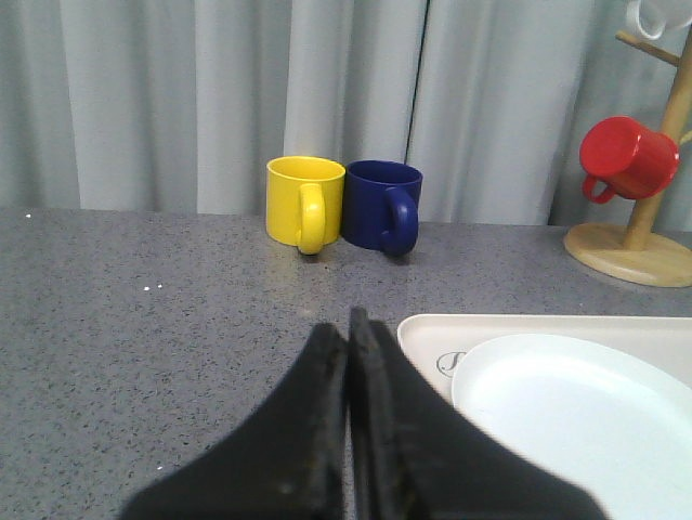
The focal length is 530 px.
Q1. What's the distance to the spot at (115, 70) from the camera position?
A1. Approximately 59.1 cm.

Q2. What's the distance to the spot at (478, 356) from the camera position?
A2. Approximately 41.3 cm.

Q3. What's the distance to the spot at (316, 55) from the camera position?
A3. Approximately 59.2 cm.

Q4. What's the distance to the spot at (632, 471) from the camera position?
A4. Approximately 34.5 cm.

